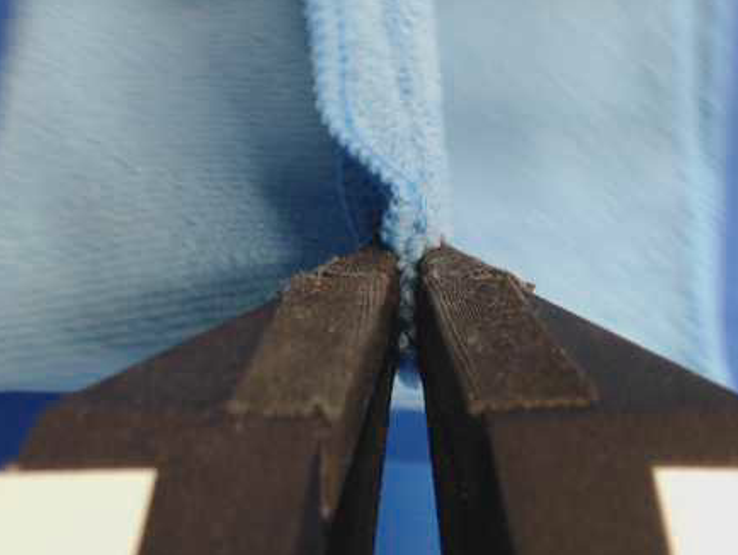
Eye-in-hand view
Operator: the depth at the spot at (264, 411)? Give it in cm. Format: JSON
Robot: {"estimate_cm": 9.5}
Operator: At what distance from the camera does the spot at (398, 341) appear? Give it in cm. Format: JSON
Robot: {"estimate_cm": 15.6}
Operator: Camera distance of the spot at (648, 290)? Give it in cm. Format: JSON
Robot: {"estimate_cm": 21.8}
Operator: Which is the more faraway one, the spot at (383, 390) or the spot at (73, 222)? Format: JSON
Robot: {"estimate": "spot at (73, 222)"}
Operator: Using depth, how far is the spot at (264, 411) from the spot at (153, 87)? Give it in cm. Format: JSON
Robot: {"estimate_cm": 13.9}
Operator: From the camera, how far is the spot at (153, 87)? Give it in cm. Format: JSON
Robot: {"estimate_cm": 22.0}
